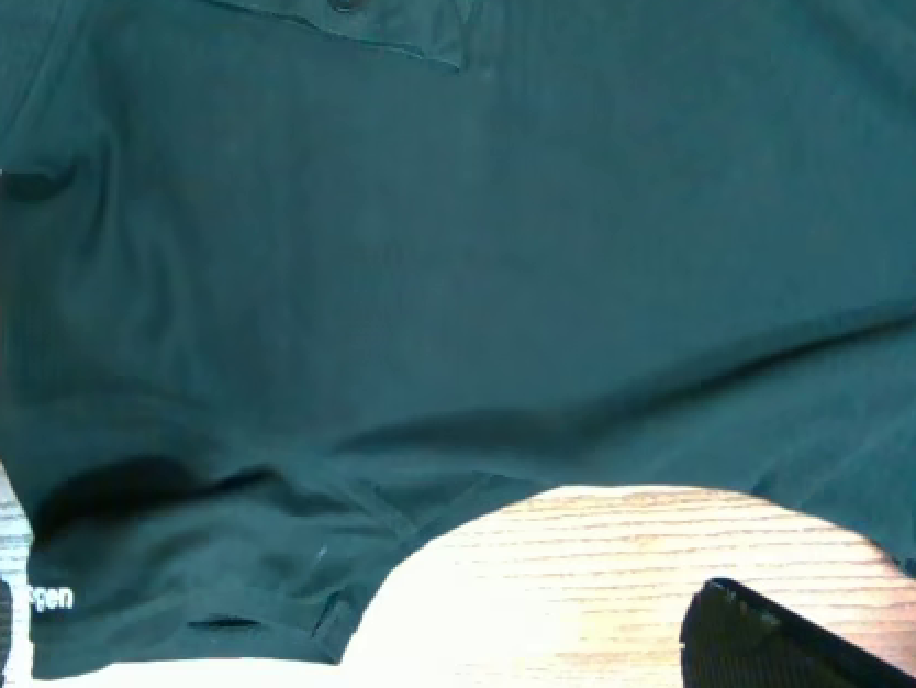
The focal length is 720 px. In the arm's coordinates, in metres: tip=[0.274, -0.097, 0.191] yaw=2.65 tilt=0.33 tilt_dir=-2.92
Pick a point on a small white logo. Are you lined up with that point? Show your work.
Small white logo: at (49, 598)
Going straight down, the gripper lands at: (223, 319)
Gap right in the image ≈ -0.072 m
Gap up in the image ≈ -0.108 m
Image right, in the arm's axes = (cos(yaw), sin(yaw)) = (cos(2.65), sin(2.65)) = (-0.882, 0.472)
Image up, in the arm's axes = (-sin(yaw), cos(yaw)) = (-0.472, -0.882)
Move = gap right · image right + gap up · image up = -0.072 · (-0.882, 0.472) + (-0.108) · (-0.472, -0.882) = (0.114, 0.061) m
Target = tip + move = (0.274, -0.097) + (0.114, 0.061) = (0.388, -0.036) m
Distance to move = √(0.114² + 0.061²) = 0.129 m
Lined up (within 0.02 m)? 0.129 ≥ 0.02, so no
